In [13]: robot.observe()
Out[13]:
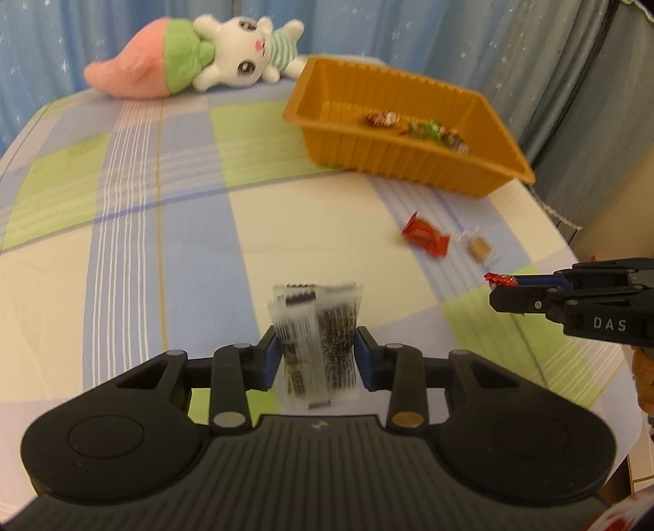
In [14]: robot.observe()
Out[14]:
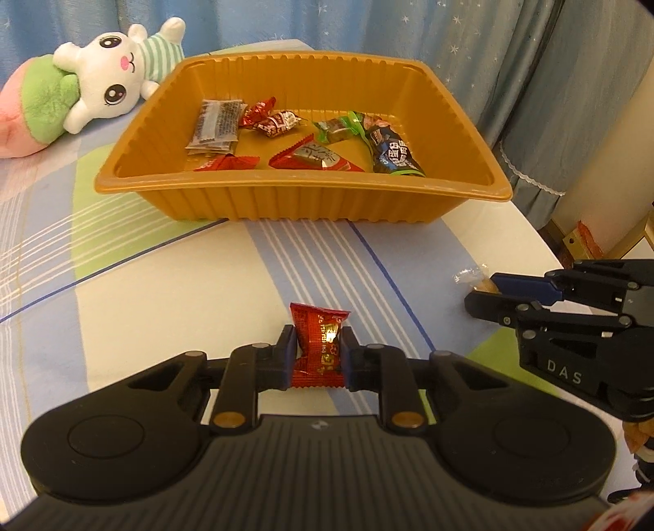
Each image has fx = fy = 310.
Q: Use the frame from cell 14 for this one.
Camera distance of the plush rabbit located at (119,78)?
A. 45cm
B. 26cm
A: B.
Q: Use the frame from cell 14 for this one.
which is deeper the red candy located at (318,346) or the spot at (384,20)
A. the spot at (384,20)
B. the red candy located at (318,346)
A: A.
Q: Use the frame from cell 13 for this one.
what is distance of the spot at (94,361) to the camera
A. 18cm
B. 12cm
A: A.
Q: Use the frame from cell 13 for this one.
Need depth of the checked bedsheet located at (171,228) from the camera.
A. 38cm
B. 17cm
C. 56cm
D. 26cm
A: D.
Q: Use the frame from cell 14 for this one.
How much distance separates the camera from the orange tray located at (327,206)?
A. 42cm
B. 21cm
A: B.
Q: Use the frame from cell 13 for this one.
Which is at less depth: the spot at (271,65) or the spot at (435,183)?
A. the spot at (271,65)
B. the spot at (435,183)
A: B.
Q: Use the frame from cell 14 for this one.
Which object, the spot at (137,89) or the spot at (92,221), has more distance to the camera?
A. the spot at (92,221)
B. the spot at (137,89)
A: B.
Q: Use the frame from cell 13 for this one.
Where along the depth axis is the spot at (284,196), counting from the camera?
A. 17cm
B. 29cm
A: B.
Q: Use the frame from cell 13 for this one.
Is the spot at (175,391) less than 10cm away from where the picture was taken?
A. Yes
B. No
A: A.
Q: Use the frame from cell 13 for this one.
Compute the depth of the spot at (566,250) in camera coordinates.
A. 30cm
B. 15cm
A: A.
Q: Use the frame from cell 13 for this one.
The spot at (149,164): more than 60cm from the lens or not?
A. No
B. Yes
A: A.
